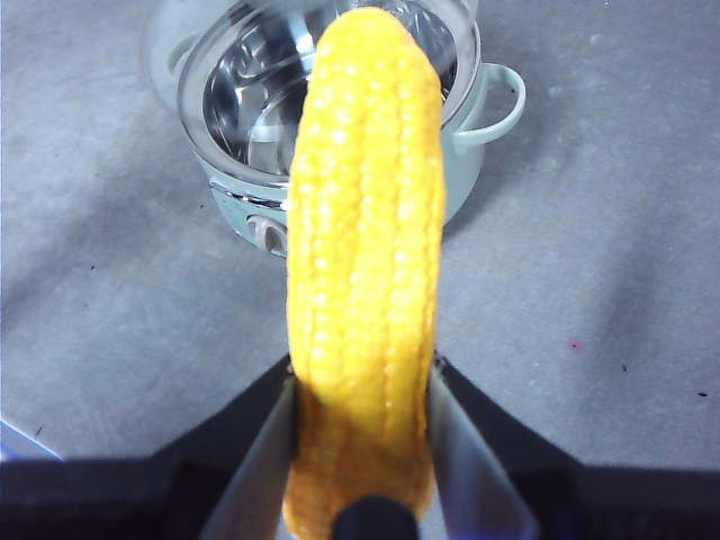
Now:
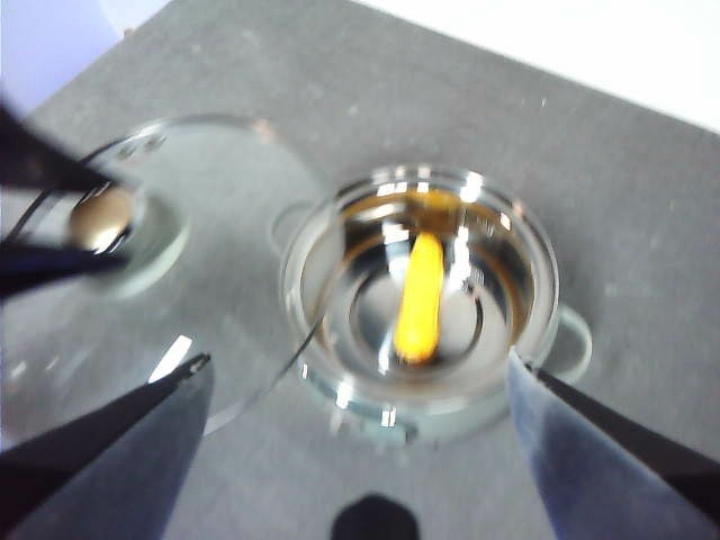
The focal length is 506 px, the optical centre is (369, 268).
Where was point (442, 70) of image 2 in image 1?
out of view
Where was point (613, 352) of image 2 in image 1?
[565, 146]
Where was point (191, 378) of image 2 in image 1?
on the gripper
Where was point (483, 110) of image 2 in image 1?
out of view
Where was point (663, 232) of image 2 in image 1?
[599, 30]
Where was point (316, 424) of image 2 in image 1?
[260, 278]
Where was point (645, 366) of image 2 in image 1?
[600, 151]
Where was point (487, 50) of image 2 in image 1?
out of view
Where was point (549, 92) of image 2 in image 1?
out of view
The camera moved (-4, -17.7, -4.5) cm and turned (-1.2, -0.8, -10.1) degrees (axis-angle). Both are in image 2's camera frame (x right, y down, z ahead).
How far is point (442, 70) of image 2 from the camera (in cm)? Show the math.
Match in image 1: out of view, so can't triangulate
Depth ≈ 73.7 cm
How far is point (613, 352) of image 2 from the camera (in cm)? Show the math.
Match in image 1: (565, 146)
Lens distortion: small
Without the rotation = (565, 146) rotated by (1.2, 0.8, 10.1) degrees = (594, 171)
Parallax in y = 171 - 352 = -181 px
Pixels from centre = 171 - 268 = -97 px
Depth = (focal length × move down - pixels from centre × move ahead) / parallax = (506 × (-17.7) - (-97) × (-4.5)) / (-181) = (-8956.2 - 436.5) / (-181) = -9392.7 / (-181) = 51.9 cm
